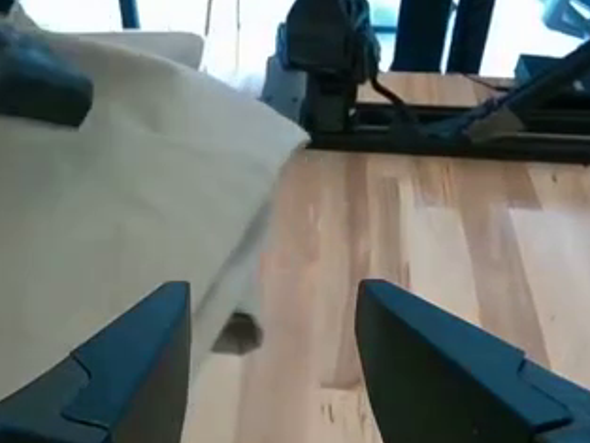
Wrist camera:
Input: Depth to the point at (300, 425), please.
Output: 44.7 cm
Input: From where this photo was taken, how far away is the point at (46, 108)?
Output: 19.8 cm
Input: In three-dimensional space, how far apart are the point at (498, 151) and the point at (281, 285)?
Output: 30.2 cm
Input: Are the camera and the point at (91, 0) separated by more than 100 cm? Yes or no?
Output: yes
Input: What's the distance to the point at (281, 285) from the camera position?
Output: 54.9 cm
